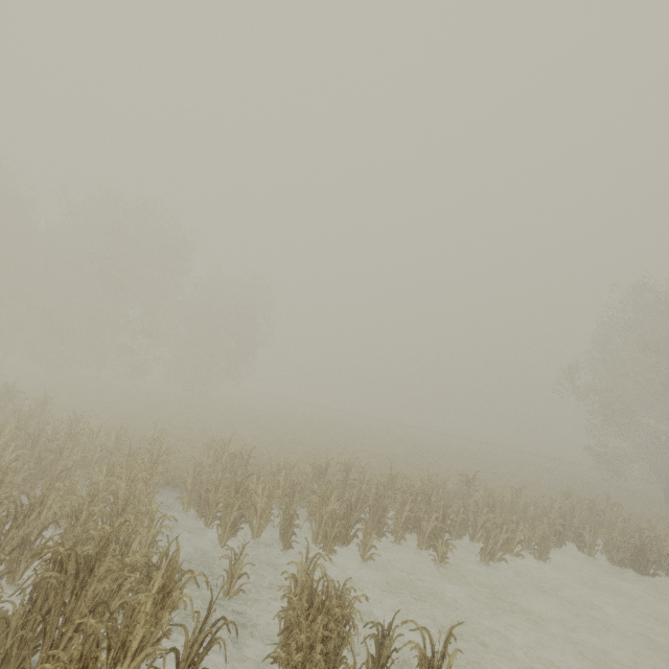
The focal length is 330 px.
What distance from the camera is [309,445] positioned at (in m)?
22.3

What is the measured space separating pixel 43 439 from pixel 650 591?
2104 cm

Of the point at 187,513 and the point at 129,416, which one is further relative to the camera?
the point at 129,416

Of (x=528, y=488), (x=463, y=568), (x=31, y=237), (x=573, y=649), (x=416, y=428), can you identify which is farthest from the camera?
(x=416, y=428)

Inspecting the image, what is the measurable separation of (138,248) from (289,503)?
93.9 feet

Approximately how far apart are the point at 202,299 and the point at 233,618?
34412 mm

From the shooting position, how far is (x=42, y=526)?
21.1 ft

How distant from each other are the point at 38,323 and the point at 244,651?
32639mm

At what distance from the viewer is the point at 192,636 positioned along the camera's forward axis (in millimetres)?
4777

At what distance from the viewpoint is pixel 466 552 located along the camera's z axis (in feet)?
39.7

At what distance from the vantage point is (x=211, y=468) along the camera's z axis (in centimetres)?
1161

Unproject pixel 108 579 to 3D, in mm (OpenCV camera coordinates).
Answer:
(-3039, 3292, 4492)

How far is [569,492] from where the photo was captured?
15.9 m

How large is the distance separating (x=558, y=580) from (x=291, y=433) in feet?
60.6

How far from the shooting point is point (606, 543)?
1298 cm

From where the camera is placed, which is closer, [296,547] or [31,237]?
[296,547]

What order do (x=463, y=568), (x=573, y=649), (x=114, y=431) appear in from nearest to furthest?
(x=573, y=649) → (x=463, y=568) → (x=114, y=431)

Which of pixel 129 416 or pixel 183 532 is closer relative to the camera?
pixel 183 532
